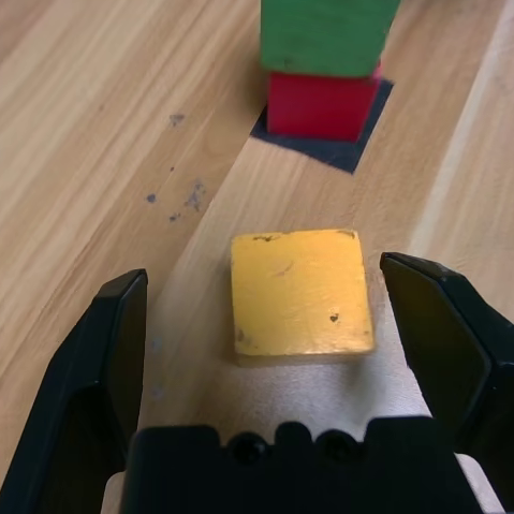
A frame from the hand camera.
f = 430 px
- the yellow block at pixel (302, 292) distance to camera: 12.9cm
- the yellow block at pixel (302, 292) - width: 4.0cm
